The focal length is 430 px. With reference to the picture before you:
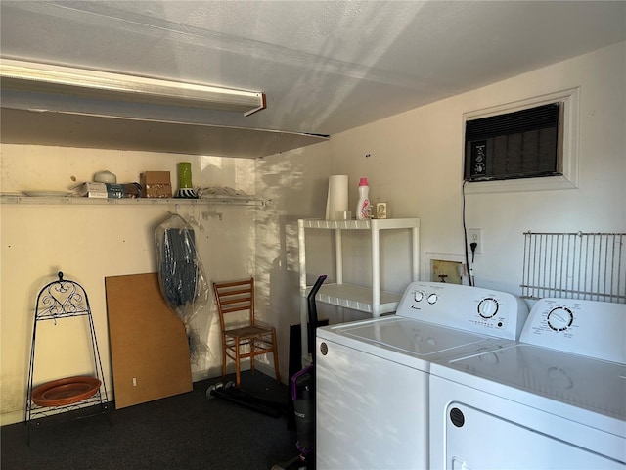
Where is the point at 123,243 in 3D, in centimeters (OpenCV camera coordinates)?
(-153, 7, 346)

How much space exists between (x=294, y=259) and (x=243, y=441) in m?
1.42

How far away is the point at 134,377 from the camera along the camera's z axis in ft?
10.9

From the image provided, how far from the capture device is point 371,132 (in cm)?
271

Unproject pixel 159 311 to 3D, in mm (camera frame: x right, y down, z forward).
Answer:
(-1256, 630, 3508)

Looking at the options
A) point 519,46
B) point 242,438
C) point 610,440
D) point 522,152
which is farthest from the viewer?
point 242,438

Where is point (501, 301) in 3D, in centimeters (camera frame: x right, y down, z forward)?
(79, 28, 180)

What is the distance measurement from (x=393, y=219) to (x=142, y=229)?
224 cm

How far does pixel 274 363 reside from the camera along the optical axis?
3688mm

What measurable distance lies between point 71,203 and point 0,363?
4.03ft

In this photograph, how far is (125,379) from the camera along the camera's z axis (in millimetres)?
3293

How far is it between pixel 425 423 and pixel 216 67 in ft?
5.06

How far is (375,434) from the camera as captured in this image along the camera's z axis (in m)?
1.66

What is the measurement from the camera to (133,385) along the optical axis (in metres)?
3.31

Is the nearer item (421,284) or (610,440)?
(610,440)

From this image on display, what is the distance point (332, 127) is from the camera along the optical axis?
282 cm

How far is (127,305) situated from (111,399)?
0.75 metres

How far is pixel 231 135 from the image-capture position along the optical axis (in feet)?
9.57

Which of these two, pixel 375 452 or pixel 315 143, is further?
pixel 315 143

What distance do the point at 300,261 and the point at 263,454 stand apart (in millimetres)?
1186

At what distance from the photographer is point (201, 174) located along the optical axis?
3801 millimetres

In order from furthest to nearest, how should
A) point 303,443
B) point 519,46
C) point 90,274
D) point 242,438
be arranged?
1. point 90,274
2. point 242,438
3. point 303,443
4. point 519,46

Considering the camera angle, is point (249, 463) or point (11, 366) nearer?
point (249, 463)
